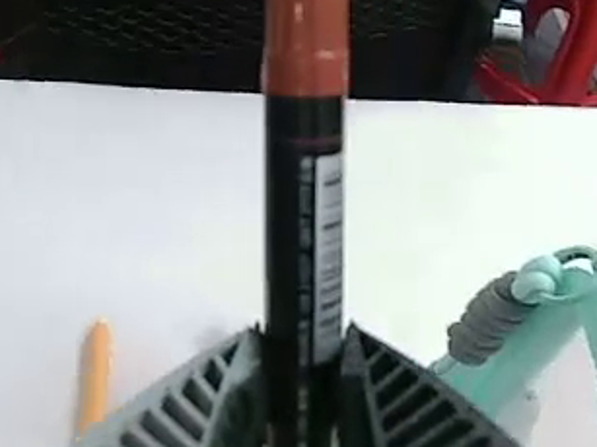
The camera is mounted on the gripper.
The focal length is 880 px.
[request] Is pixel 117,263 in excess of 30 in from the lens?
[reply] No
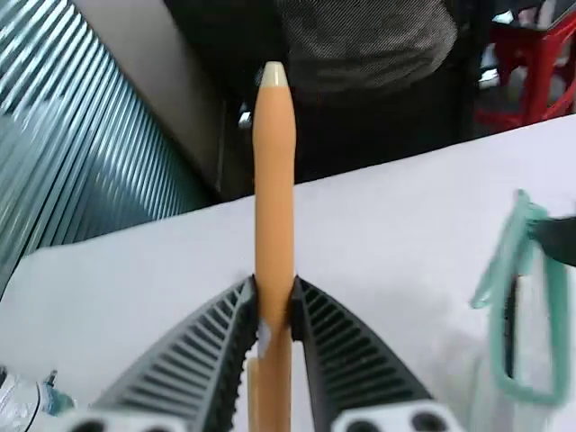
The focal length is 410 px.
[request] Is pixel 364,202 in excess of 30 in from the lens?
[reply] No
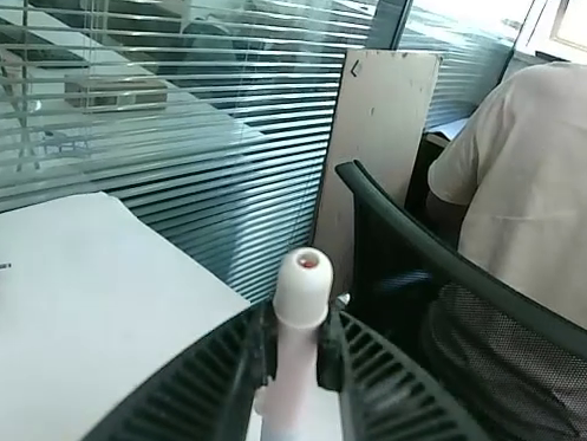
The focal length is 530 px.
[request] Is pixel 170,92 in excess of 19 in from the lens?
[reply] Yes
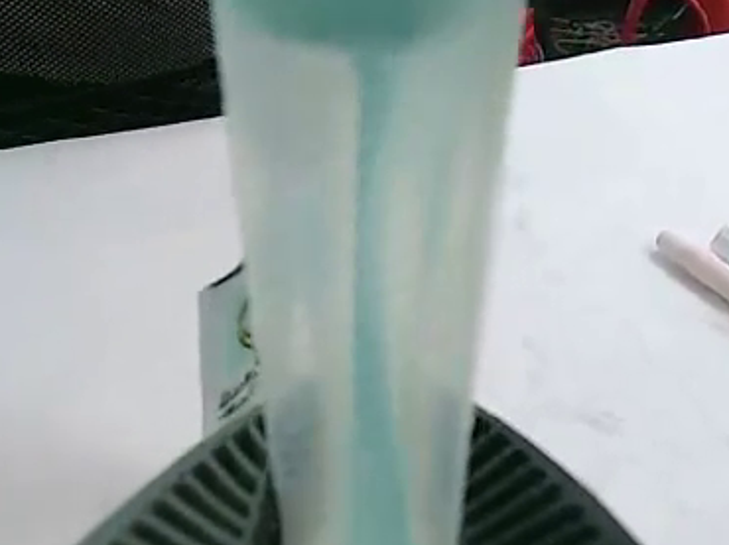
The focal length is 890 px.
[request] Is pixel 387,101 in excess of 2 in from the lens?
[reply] Yes
